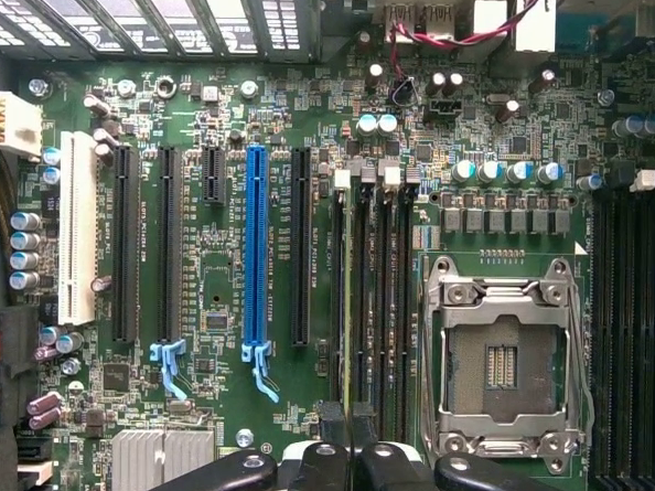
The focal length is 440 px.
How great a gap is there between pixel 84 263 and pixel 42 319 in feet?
0.11

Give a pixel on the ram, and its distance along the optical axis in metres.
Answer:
(350,305), 0.203 metres

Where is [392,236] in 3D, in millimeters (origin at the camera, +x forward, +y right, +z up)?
(204, 30, 4)

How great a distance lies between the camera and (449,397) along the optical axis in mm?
202

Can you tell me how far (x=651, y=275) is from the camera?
205 millimetres

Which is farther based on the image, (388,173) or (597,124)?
(597,124)

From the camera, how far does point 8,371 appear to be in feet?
0.59

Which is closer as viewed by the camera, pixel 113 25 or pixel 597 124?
pixel 113 25

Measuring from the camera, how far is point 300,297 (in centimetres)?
20.0

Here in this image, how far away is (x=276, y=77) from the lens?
20.7 cm

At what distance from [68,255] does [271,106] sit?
0.375 feet

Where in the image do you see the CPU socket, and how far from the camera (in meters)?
(502,364), 0.203 meters

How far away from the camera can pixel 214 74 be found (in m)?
0.21

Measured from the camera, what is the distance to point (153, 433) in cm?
19.8

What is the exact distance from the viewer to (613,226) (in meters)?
0.21

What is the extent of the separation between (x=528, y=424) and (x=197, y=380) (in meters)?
0.16

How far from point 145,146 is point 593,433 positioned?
252 millimetres

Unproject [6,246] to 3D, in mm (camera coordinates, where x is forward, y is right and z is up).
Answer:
(199, -150, 0)
